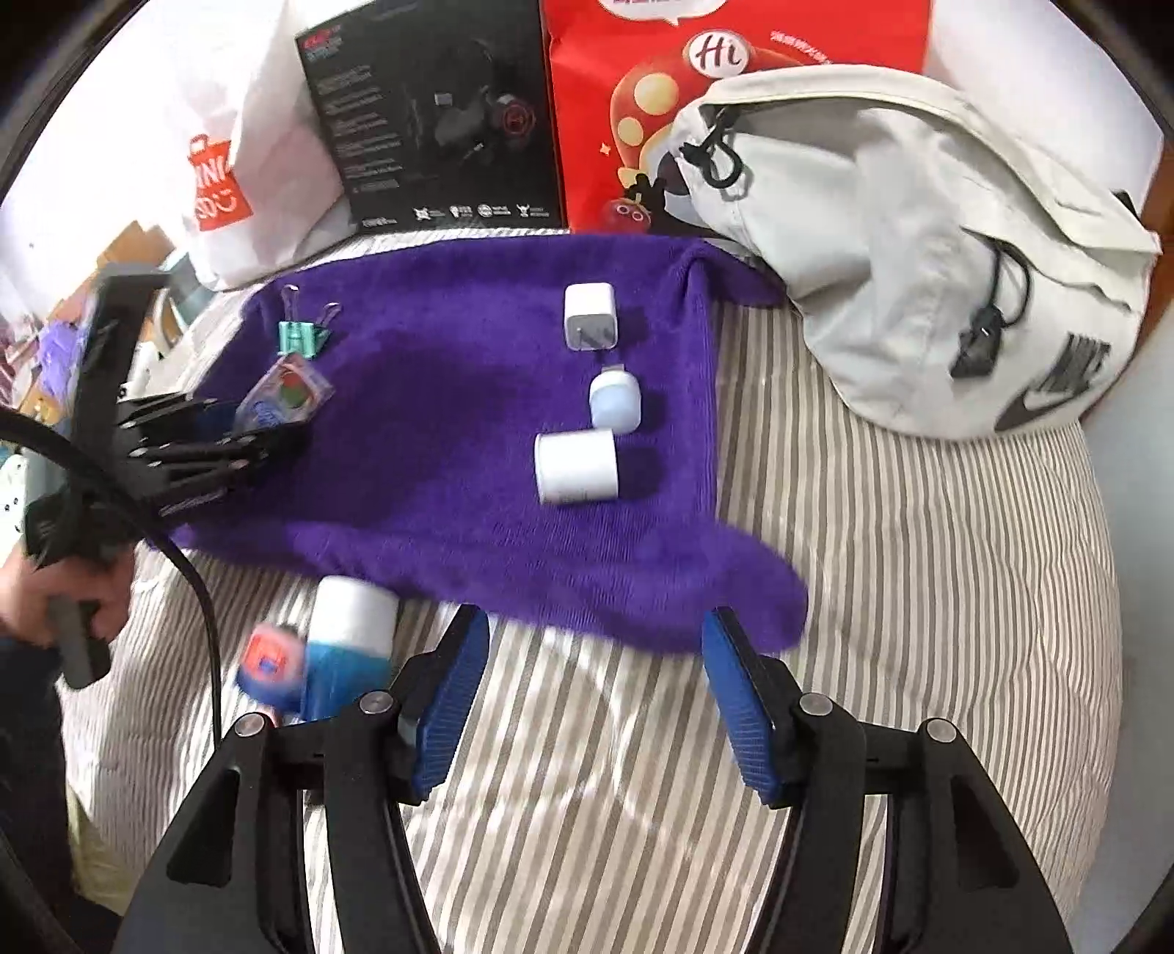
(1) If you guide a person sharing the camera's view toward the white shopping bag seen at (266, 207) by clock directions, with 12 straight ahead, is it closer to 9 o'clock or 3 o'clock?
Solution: 9 o'clock
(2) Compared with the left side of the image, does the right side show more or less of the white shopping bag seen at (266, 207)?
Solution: Less
